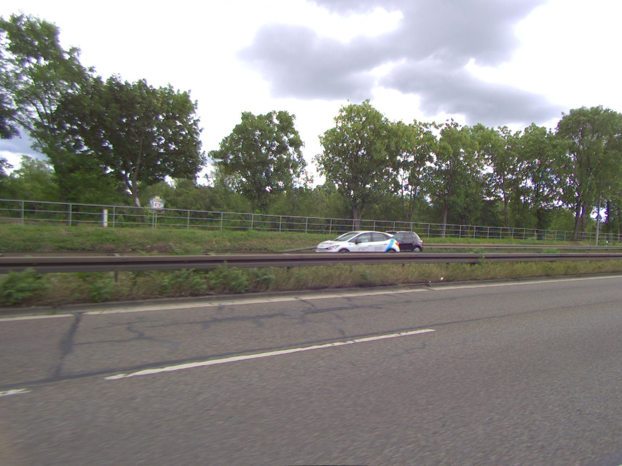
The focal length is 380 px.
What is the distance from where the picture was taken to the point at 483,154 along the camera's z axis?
44.8m

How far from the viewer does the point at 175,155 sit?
2822 cm

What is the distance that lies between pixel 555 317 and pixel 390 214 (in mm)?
37488

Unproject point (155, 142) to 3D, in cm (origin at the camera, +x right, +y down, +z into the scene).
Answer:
(-1075, -605, 2716)

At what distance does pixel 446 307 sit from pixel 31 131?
93.8ft

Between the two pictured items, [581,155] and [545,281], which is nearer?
[545,281]

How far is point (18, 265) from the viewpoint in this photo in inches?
285

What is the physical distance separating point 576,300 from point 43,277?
37.2 ft

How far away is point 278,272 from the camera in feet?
31.7

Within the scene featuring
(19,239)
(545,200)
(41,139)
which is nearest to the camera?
(19,239)

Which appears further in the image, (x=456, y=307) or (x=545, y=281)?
(x=545, y=281)

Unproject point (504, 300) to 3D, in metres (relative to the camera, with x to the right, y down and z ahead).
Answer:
(4.38, 1.48, 8.43)

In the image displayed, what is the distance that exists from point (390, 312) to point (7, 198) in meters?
25.3

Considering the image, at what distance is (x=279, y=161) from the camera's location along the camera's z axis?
30334 mm

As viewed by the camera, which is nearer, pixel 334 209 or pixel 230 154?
pixel 230 154

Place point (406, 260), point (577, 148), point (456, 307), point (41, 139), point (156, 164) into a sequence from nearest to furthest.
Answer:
point (456, 307), point (406, 260), point (41, 139), point (156, 164), point (577, 148)

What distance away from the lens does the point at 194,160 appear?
96.3ft

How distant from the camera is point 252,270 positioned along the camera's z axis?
9.69 m

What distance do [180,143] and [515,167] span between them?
4313 cm

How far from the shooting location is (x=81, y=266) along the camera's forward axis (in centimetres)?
764

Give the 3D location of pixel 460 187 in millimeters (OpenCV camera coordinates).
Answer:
(15019, -4413, 37852)

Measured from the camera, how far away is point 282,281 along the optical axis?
30.7 feet

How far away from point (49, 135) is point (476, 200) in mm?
39020
